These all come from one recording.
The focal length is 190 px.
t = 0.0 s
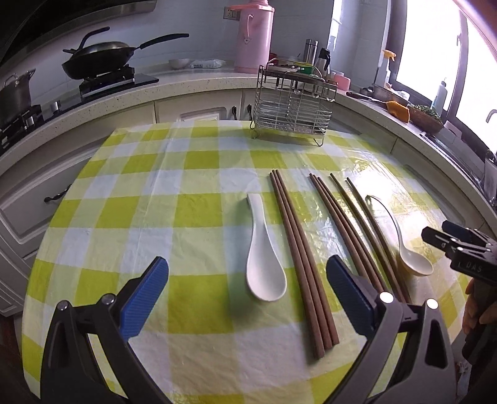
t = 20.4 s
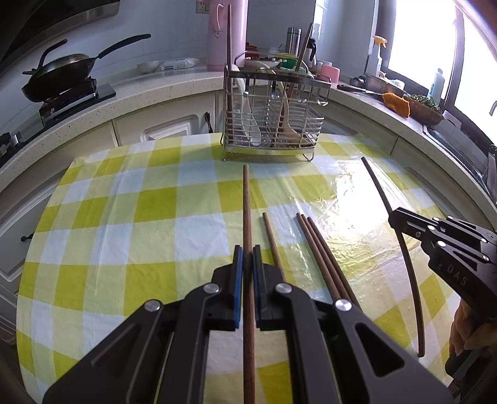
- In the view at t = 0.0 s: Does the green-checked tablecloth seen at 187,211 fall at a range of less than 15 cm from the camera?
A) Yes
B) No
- B
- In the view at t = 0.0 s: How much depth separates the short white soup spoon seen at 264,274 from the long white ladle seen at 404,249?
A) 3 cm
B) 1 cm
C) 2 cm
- A
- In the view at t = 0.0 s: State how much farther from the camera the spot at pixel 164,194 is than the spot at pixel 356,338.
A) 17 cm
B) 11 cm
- B
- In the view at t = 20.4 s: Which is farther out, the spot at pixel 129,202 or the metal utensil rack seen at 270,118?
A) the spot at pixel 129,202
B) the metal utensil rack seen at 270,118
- B
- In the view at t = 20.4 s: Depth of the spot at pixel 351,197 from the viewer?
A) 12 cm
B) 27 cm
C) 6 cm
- B
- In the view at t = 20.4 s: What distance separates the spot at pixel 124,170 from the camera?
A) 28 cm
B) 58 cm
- A
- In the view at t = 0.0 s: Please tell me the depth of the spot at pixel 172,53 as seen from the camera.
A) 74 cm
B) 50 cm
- A
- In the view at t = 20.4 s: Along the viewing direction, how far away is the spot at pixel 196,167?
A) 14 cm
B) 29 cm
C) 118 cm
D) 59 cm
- B
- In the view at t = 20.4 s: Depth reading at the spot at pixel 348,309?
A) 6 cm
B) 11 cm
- A
